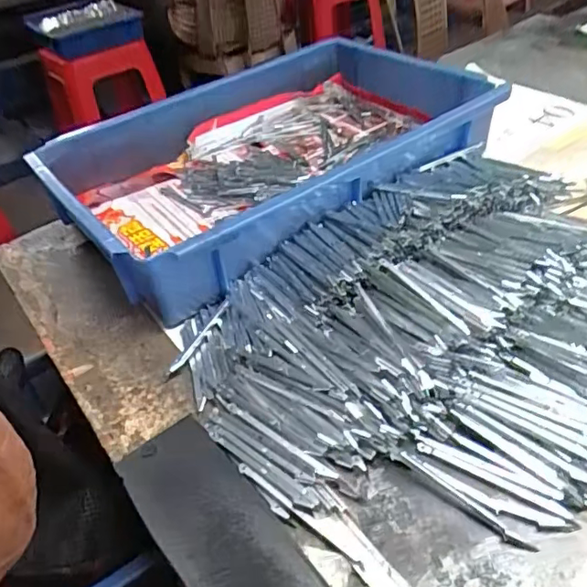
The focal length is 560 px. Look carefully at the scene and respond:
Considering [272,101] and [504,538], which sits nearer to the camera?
[504,538]

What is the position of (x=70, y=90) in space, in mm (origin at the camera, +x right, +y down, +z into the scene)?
(-932, -852, 2356)

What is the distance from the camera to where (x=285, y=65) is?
2.307 feet

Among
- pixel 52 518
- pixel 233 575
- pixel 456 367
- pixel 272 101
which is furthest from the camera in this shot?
pixel 272 101

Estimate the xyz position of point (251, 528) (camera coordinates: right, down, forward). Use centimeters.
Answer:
(-2.3, 13.2, 31.7)

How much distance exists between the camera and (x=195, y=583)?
0.29 m

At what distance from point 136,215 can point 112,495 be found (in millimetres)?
316

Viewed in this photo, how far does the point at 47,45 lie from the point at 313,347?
8.227 feet

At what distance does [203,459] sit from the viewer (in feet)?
1.18

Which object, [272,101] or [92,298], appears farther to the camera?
[272,101]

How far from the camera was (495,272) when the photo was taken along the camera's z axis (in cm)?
42.4

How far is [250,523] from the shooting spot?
1.047 ft

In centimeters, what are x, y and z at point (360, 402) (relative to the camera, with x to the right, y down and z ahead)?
(4.3, 7.0, 36.0)

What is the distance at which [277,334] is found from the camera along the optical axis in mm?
410

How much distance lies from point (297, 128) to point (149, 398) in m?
0.44

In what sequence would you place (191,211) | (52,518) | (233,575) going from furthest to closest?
(191,211), (52,518), (233,575)

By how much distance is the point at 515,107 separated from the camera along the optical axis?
2.240 feet

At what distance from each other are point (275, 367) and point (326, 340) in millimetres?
41

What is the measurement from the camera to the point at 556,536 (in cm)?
30.6

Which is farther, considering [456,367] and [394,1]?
[394,1]

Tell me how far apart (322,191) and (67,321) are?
9.86 inches

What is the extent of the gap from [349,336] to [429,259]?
0.338 feet

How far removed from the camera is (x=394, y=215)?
46.3cm
